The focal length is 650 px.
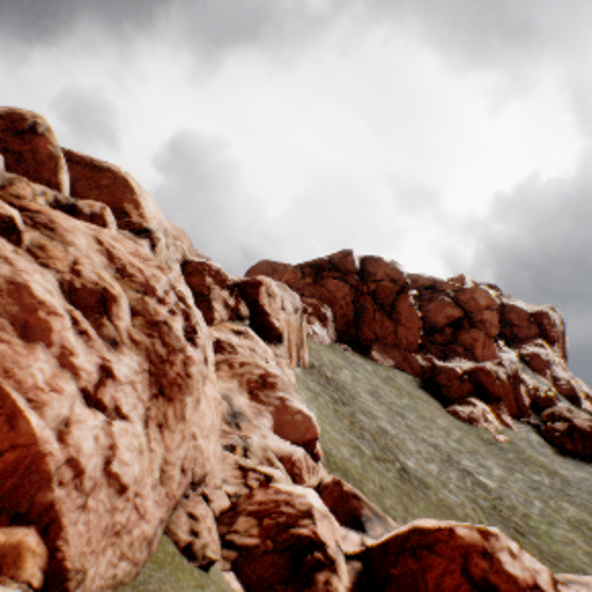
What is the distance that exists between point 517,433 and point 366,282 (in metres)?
21.1

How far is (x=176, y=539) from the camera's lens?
12.3m

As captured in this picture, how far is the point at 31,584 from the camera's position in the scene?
8.64 m

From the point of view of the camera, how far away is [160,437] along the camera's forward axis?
12.0 metres

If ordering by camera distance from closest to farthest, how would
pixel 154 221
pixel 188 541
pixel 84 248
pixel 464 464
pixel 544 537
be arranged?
1. pixel 188 541
2. pixel 84 248
3. pixel 154 221
4. pixel 544 537
5. pixel 464 464

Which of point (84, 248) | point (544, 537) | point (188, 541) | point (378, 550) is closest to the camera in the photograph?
point (188, 541)

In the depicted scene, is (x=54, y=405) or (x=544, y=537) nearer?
(x=54, y=405)

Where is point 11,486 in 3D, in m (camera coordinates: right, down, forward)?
(-3.98, 2.69, 9.18)

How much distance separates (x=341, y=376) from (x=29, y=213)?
39.8m

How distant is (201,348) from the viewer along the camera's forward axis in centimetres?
1358

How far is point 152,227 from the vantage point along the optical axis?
59.6 ft

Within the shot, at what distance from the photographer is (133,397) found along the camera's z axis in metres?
11.6

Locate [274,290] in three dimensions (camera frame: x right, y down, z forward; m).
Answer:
(-1.44, -0.27, 45.03)

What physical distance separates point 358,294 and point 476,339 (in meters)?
17.9

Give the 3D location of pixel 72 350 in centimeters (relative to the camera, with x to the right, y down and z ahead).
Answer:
(-374, 93, 1101)

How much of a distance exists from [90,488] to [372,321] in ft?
189

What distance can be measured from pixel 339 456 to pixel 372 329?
32.2 m

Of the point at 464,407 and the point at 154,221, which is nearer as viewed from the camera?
the point at 154,221

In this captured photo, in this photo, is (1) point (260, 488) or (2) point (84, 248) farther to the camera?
(1) point (260, 488)

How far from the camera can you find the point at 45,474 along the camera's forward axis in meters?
9.26

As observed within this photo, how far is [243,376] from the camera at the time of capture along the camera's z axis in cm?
2947

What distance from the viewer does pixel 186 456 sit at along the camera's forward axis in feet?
41.8

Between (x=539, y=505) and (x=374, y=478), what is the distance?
1729 centimetres
